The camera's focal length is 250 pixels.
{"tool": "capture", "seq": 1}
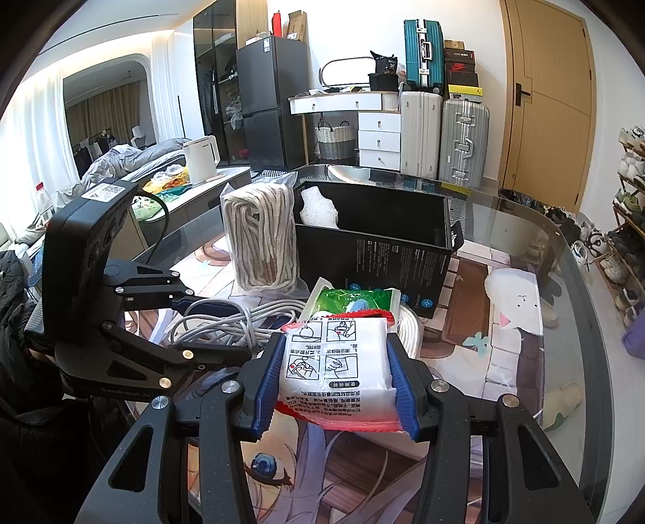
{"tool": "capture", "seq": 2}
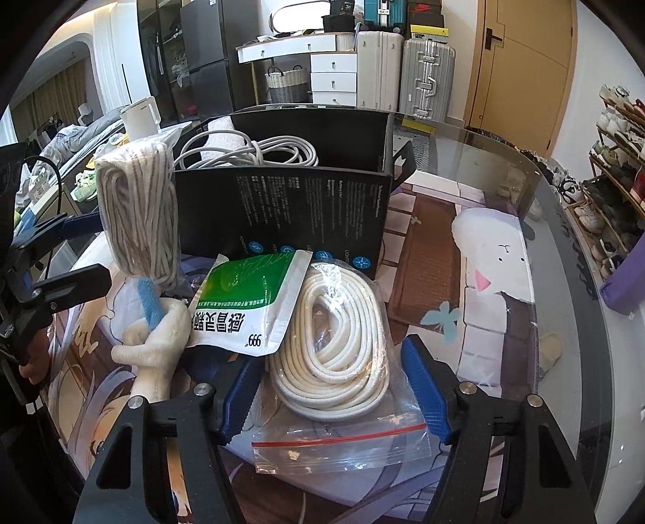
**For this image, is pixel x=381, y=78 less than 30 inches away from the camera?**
no

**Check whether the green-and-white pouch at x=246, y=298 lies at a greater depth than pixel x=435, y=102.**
no

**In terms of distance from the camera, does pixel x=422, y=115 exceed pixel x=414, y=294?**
yes

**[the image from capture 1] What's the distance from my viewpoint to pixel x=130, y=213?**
22.0 inches

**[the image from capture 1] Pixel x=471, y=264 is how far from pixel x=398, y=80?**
75.2 inches

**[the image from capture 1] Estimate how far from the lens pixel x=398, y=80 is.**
54.8 inches

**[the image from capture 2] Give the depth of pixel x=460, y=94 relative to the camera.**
56.9 inches

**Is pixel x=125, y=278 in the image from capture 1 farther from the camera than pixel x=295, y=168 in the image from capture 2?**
yes

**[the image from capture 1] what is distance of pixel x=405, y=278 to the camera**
7.7 inches

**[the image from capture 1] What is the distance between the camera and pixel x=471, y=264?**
10.7 inches

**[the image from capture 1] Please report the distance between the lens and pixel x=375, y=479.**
4.4 inches

